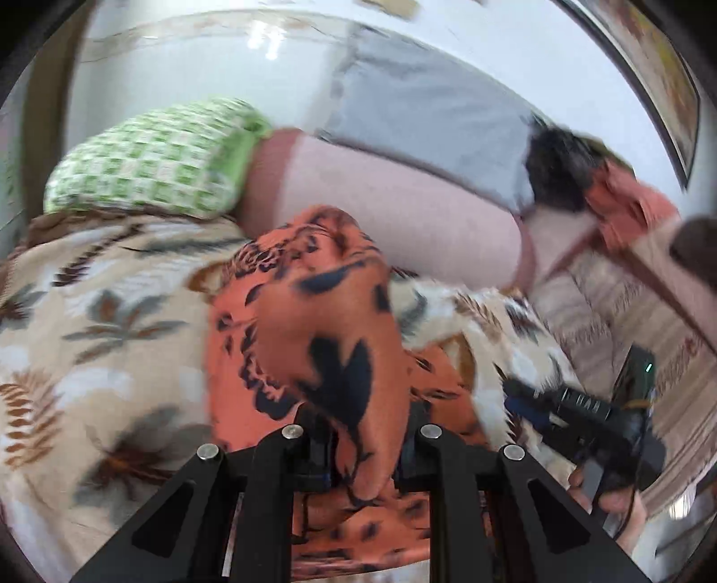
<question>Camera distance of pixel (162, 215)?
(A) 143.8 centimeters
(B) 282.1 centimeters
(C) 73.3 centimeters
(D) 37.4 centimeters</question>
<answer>D</answer>
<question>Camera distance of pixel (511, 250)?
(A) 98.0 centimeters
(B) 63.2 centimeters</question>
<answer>B</answer>
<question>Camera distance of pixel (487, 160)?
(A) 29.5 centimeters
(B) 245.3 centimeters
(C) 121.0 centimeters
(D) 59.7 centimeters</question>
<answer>D</answer>
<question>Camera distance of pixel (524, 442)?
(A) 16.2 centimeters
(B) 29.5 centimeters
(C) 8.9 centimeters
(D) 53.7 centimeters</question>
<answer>B</answer>
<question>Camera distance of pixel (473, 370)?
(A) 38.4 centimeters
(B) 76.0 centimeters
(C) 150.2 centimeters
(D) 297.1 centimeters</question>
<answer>A</answer>
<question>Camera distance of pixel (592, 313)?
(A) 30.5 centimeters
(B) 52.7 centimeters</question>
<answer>B</answer>
